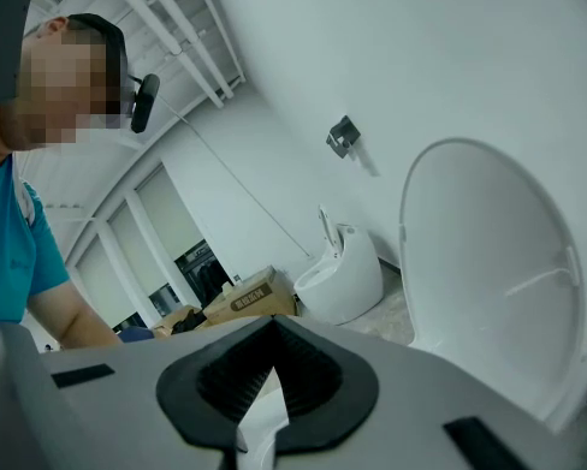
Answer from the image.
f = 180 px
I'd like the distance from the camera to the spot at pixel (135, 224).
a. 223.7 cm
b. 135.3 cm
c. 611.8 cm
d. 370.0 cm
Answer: a.
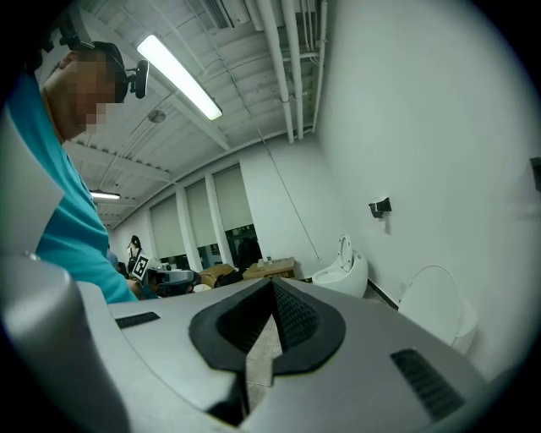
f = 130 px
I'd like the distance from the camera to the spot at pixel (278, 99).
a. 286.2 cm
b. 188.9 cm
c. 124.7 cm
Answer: c.
